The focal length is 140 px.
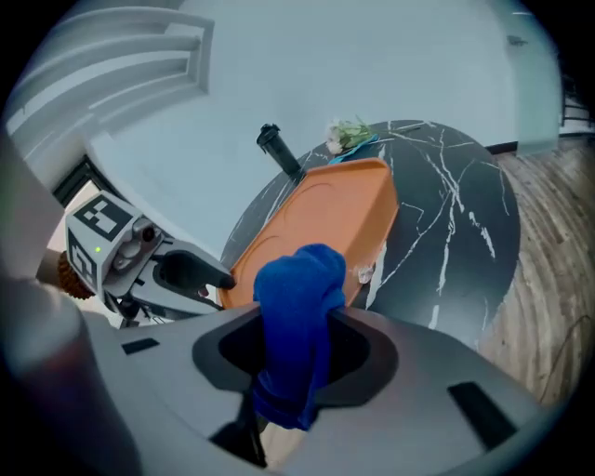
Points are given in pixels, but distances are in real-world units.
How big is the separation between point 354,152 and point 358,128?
0.079 m

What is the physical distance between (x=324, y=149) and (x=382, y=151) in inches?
12.34

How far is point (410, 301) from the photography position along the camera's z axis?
0.349ft

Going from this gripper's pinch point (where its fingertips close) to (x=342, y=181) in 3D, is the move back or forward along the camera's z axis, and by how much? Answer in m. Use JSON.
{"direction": "forward", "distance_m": 0.068}

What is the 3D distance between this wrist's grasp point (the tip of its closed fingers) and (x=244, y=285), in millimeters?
80

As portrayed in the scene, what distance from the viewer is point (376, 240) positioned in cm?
14.8

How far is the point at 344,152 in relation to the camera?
39.3 centimetres

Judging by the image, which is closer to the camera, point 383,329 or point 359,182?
point 383,329

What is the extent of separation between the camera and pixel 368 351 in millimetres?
49

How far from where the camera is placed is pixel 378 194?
13.3 cm

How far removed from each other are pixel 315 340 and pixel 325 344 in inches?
0.41

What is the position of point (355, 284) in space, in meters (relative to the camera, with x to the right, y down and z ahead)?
(0.061, 0.051, 0.138)

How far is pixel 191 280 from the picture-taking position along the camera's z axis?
16.2 centimetres

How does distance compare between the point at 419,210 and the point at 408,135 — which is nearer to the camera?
the point at 419,210

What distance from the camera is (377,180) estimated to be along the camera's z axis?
0.140 meters

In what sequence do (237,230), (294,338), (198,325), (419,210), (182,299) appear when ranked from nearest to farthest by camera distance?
(198,325), (294,338), (182,299), (419,210), (237,230)

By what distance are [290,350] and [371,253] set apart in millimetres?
124

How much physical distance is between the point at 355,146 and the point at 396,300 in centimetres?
43.1

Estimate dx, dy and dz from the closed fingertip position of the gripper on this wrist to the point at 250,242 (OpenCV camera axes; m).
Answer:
(-0.130, -0.034, 0.289)

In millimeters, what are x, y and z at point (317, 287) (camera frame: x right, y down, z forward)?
(13, 35, 89)

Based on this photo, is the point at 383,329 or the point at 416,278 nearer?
the point at 383,329

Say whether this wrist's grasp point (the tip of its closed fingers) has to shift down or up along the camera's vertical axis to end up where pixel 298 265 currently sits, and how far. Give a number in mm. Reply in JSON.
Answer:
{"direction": "up", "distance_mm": 32}

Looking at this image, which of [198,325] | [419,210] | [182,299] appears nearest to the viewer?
[198,325]

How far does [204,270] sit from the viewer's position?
16.1 centimetres

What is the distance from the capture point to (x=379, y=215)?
14.1cm

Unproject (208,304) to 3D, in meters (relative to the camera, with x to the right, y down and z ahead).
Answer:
(-0.089, 0.069, 0.119)
